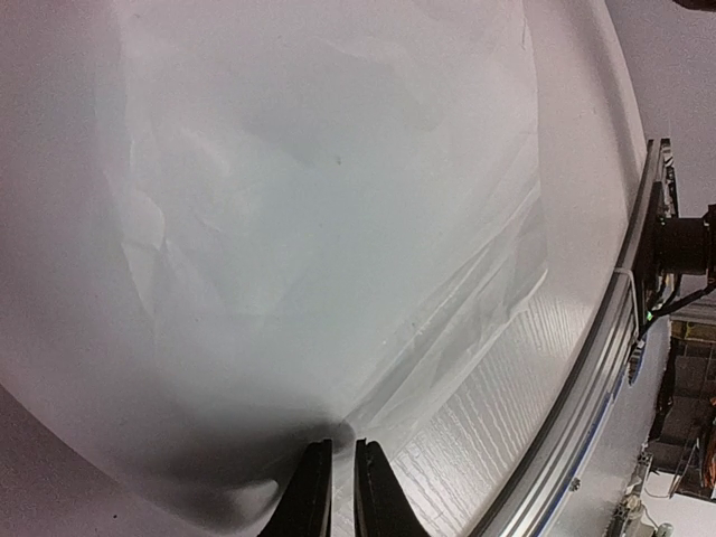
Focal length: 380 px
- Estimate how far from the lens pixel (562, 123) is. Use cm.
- 20.0 cm
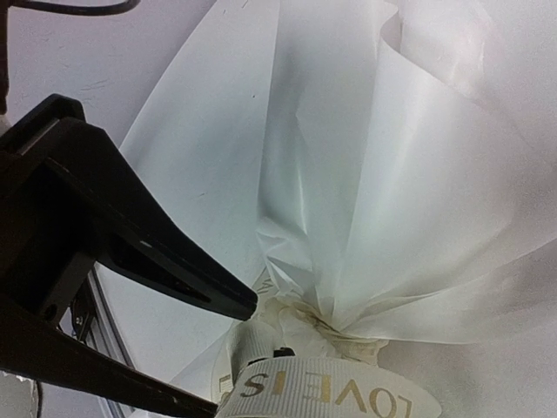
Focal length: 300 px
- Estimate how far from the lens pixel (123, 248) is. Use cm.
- 10.2 cm
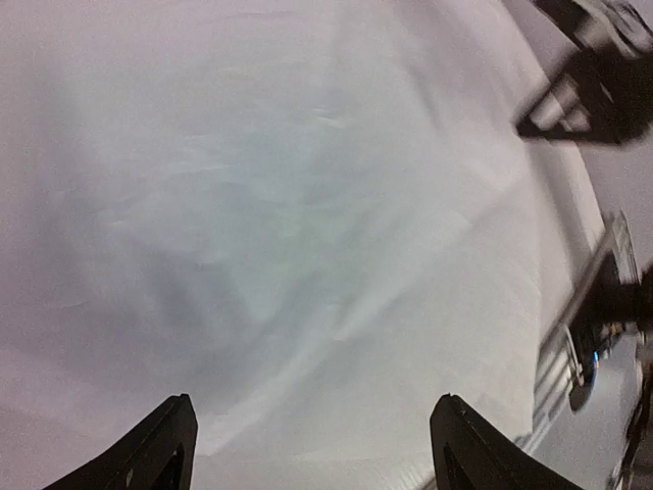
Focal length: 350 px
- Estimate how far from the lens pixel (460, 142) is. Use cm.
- 30.0 cm
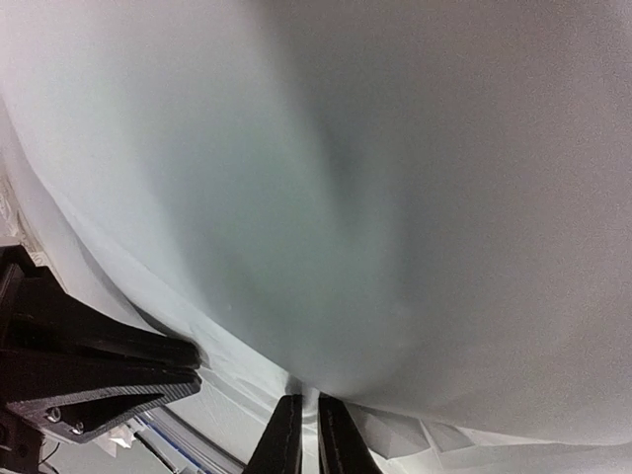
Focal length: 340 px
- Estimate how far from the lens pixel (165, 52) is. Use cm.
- 6.4 cm
